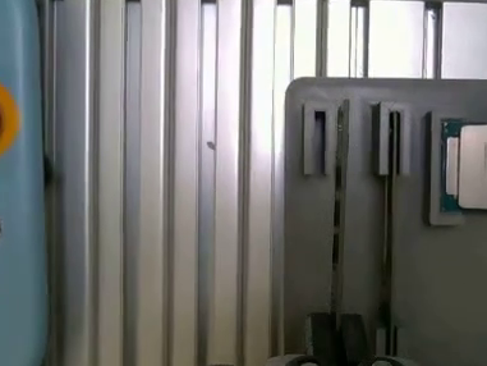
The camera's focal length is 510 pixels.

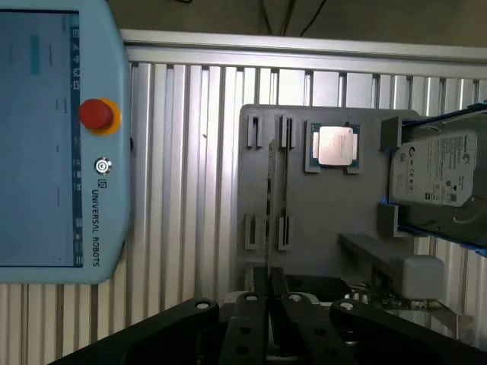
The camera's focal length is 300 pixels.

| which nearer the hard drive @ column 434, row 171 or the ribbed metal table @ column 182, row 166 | The hard drive |
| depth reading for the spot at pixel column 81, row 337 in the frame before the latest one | 28.1 centimetres |
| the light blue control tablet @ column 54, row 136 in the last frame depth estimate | 30.4 centimetres |
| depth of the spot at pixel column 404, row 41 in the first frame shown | 26.0 centimetres |
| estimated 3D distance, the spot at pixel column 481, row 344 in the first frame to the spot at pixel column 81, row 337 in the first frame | 21.4 centimetres |
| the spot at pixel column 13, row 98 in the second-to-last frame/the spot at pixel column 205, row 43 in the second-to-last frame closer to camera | The spot at pixel column 13, row 98 in the second-to-last frame |
